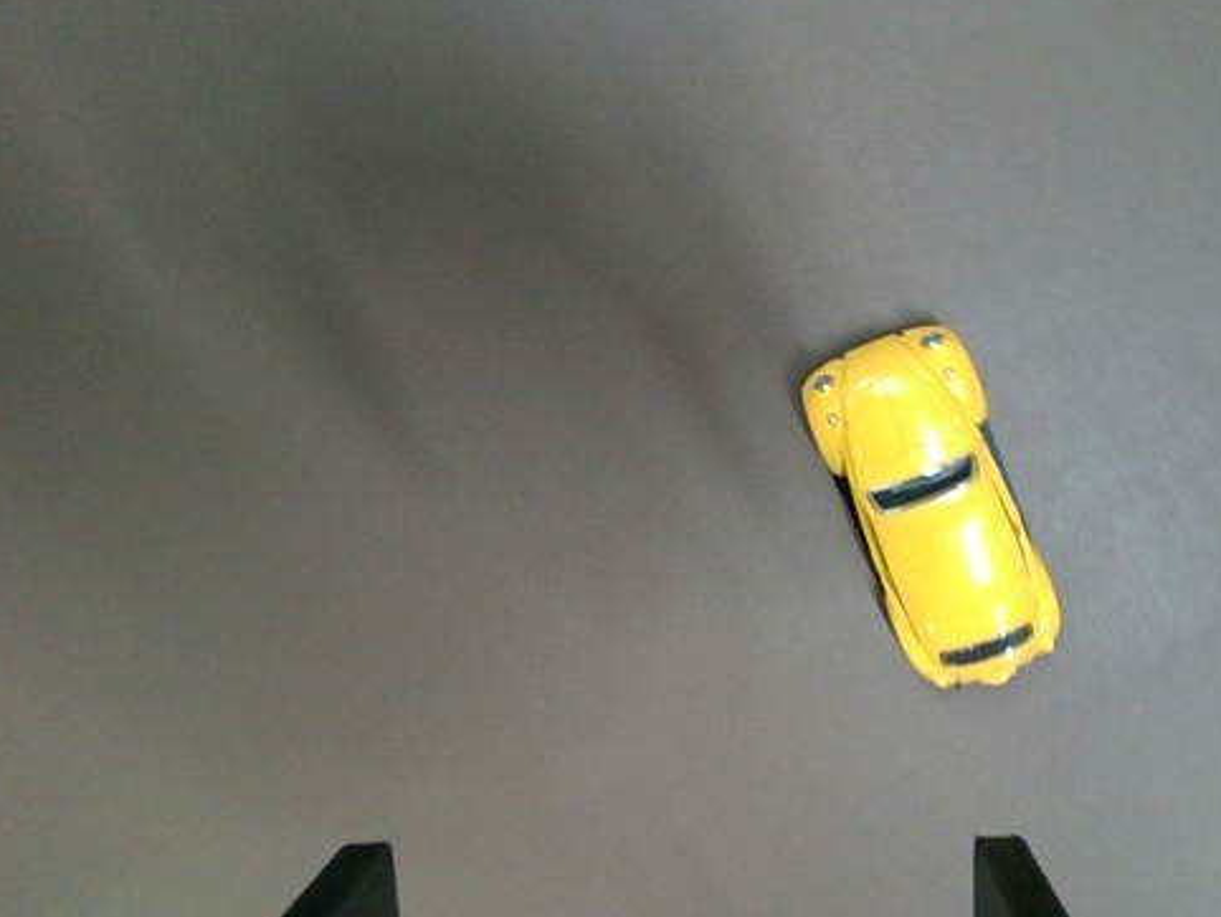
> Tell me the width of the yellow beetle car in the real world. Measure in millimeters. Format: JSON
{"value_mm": 39}
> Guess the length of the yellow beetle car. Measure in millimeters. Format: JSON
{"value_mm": 95}
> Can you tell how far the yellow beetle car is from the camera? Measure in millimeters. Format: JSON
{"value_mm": 241}
